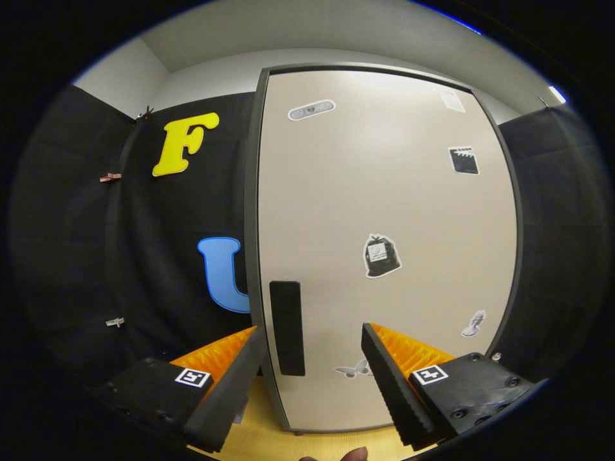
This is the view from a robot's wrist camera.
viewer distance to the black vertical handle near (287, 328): 21 cm
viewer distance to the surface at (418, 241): 21 cm
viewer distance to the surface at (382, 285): 21 cm
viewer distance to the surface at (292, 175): 23 cm
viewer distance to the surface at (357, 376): 21 cm
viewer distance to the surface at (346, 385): 21 cm
